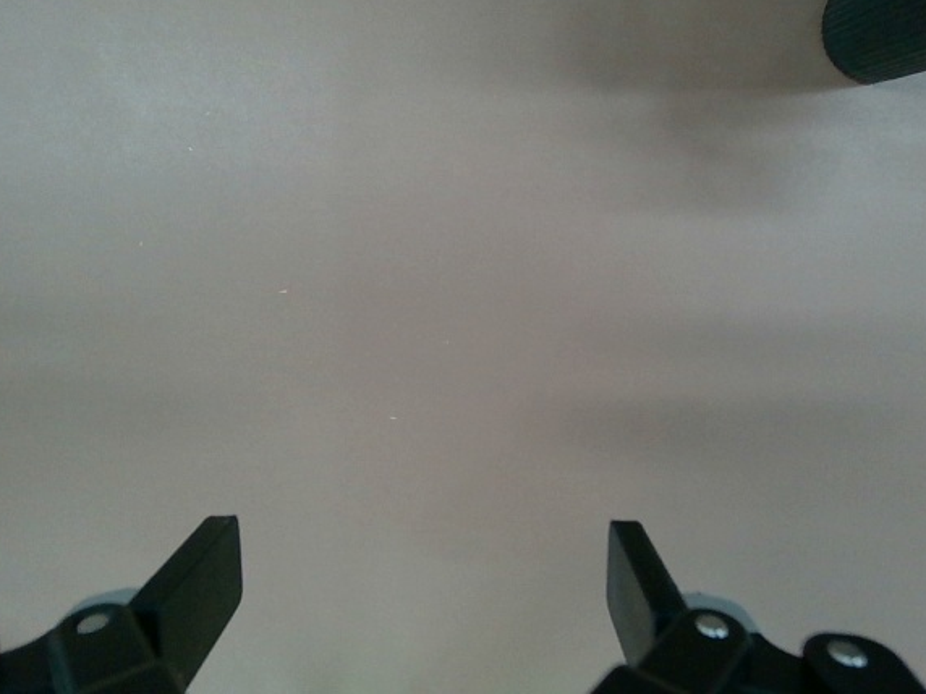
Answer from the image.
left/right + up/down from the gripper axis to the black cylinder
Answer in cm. right by 29.2 / up by 21.9
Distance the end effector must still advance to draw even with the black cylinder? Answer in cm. 25.9
